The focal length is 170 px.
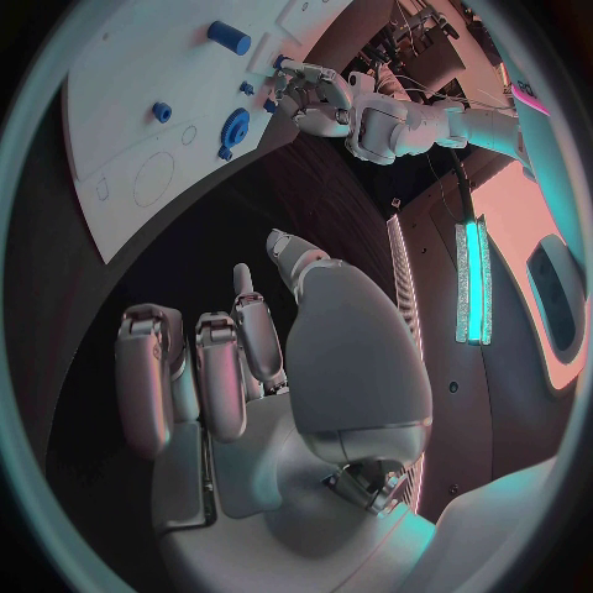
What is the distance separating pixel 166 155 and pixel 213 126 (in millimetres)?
82

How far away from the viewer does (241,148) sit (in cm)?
30.1

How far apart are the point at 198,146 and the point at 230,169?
0.622 feet

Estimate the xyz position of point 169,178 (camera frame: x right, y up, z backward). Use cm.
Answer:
(-16.5, 12.8, -16.7)

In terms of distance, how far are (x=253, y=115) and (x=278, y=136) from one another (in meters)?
0.260

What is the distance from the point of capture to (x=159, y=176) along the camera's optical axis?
14.6cm

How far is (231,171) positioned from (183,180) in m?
0.195

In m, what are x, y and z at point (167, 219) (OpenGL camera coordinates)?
(-0.224, 0.111, -0.237)

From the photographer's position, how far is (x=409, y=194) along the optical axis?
2196mm

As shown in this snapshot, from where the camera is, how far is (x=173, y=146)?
0.446 ft

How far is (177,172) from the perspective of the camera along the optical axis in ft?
0.569

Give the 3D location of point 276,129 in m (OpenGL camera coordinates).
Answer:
(-0.047, 0.392, -0.392)

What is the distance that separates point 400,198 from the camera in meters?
2.269

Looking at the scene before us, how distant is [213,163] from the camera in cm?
24.3

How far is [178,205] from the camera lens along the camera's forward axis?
0.248m

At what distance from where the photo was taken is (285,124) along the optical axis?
420 millimetres

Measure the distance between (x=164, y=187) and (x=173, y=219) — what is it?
105mm
